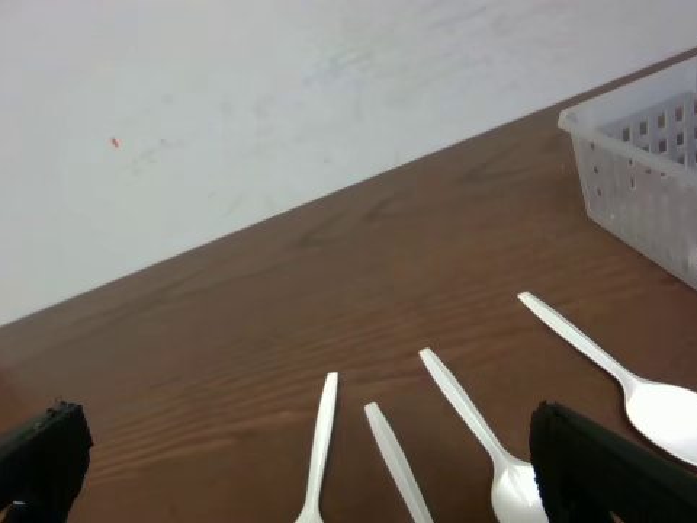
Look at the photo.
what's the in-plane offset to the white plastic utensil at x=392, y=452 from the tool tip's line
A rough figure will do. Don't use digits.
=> five centimetres to the right, then fifteen centimetres down
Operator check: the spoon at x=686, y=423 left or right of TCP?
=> right
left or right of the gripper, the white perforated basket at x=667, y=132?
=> right
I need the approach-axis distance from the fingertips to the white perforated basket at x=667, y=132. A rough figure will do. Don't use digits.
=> twenty-nine centimetres
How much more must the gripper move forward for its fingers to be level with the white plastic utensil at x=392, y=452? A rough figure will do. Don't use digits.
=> thirteen centimetres
